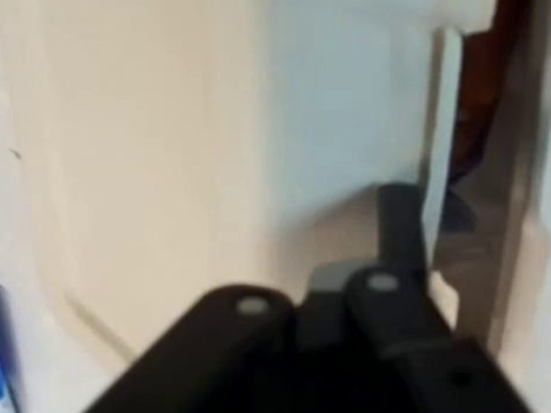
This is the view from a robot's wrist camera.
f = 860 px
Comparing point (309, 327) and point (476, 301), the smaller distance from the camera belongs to point (309, 327).
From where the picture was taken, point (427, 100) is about 16.6cm away.
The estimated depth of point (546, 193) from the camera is 22.7cm.
